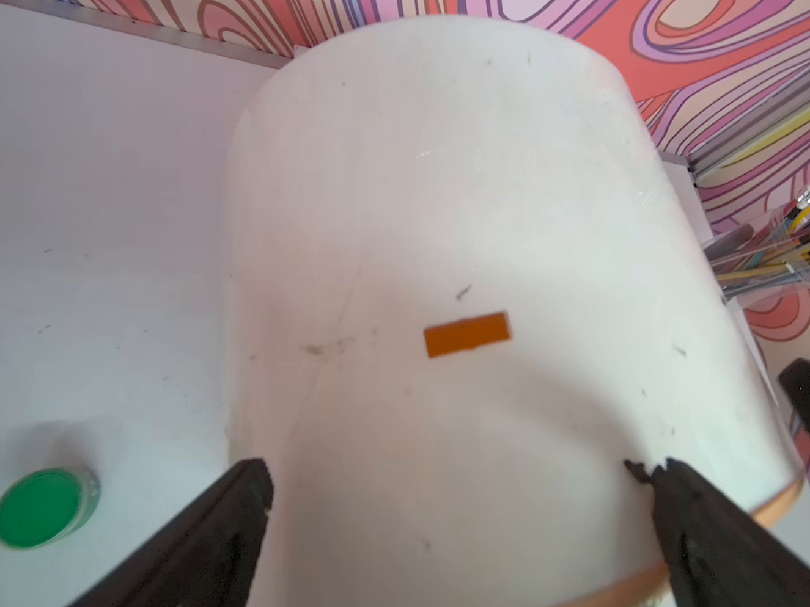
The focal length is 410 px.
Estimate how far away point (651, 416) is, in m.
0.11
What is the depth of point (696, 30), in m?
0.49
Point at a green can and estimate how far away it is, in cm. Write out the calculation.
Position in the image: (45, 507)
Edge pixels: (29, 475), (61, 538)
Span in pixels = sqrt((61 - 29)^2 + (538 - 475)^2) = 71 px
Physical span ≈ 3.4 cm
Distance from the camera = focal length * physical span / span in pixels = 410 * 3.4 / 71 = 19.6 cm
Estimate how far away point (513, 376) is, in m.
0.11
